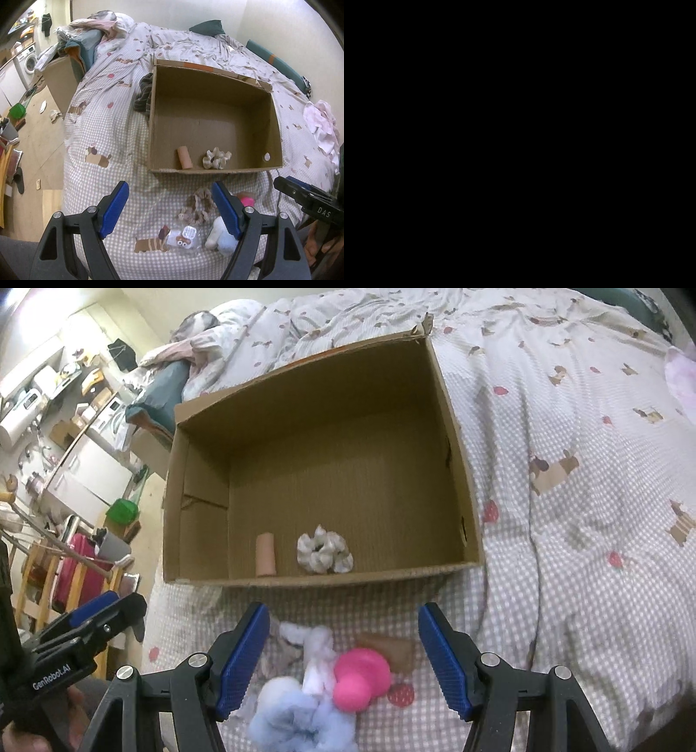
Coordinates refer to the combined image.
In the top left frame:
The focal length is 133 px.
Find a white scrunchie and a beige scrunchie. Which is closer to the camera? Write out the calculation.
White scrunchie: pixel (216, 159), depth ≈ 27.1 cm
Beige scrunchie: pixel (199, 207), depth ≈ 22.4 cm
Compare the depths: 22.4 < 27.1
Closer to the camera: beige scrunchie
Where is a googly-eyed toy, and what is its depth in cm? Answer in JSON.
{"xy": [185, 238], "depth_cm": 18.2}
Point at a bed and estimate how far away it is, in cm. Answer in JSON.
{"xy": [112, 168], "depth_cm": 24.3}
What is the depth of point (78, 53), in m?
0.29
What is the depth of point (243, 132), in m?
0.32
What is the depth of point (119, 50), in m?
0.45
